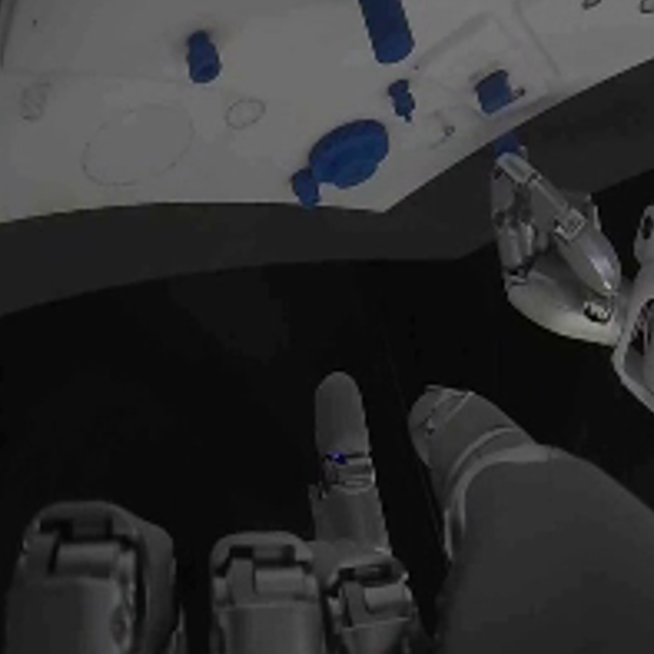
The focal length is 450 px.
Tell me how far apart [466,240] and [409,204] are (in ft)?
0.964

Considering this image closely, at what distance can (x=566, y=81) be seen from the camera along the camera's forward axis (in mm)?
329

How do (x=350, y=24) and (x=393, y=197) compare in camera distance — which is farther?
(x=393, y=197)

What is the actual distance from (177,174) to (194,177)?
0.015 metres

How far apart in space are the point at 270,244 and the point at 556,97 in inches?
11.69

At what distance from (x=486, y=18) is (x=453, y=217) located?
391 mm

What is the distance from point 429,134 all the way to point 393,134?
0.040m

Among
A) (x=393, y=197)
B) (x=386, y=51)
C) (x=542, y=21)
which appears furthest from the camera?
(x=393, y=197)

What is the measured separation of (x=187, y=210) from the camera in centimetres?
35.1

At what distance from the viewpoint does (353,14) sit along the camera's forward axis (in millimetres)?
208

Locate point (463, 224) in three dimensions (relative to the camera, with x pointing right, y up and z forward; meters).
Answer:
(0.200, 0.132, 0.669)

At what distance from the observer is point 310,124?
31.0cm

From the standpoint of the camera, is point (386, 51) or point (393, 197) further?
point (393, 197)

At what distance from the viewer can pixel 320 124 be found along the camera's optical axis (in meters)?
0.312

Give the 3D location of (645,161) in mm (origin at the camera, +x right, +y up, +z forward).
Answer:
(463, 239, 573)

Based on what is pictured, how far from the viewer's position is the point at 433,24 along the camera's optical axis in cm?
24.7

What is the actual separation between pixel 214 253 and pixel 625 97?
41.9cm

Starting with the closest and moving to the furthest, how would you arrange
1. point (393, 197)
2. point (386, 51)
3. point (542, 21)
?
point (386, 51)
point (542, 21)
point (393, 197)

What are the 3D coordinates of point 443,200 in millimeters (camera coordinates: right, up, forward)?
(138, 130, 549)

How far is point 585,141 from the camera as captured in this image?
47.1 cm

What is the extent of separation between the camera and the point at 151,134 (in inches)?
9.88

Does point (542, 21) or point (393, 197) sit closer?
point (542, 21)

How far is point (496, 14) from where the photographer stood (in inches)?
9.66
